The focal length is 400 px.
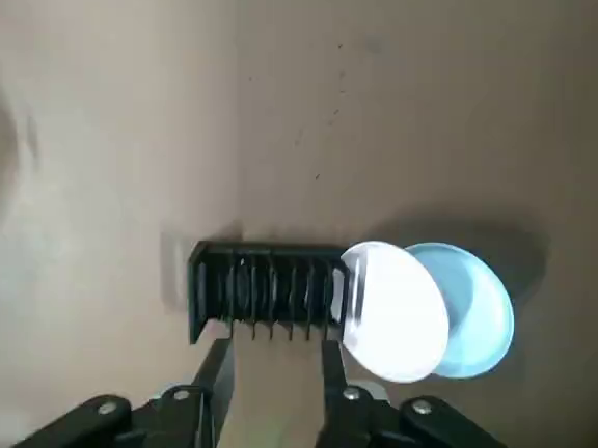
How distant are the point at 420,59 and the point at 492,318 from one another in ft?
1.135

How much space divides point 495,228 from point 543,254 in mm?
90

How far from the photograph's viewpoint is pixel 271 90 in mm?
524

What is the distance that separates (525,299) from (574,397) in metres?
0.212

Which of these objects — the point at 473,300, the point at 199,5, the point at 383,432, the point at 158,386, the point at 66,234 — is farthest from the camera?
the point at 158,386

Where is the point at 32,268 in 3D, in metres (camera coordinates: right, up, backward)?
(-0.383, -0.063, -0.576)

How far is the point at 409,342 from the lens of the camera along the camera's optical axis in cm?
51.6

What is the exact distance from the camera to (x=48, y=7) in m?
0.488

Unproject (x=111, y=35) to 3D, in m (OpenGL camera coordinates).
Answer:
(-0.236, 0.238, -0.499)

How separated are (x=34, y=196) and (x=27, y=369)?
0.909 feet

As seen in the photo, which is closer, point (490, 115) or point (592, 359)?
point (490, 115)

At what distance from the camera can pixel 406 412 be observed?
102 millimetres

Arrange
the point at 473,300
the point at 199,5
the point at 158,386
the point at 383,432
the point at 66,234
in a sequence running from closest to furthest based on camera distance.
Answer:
the point at 383,432
the point at 199,5
the point at 473,300
the point at 66,234
the point at 158,386

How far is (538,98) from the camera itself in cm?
53.9

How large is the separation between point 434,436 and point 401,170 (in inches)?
19.53

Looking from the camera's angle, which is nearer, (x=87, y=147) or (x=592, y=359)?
(x=87, y=147)

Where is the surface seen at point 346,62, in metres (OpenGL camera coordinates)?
(0.061, 0.210, -0.518)

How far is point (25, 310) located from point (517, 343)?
2.487ft

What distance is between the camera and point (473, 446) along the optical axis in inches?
3.43

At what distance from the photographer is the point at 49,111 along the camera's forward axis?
521 mm

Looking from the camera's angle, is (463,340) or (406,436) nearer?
(406,436)

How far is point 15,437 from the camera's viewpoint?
2.130 ft

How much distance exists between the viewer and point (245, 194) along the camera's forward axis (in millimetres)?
560
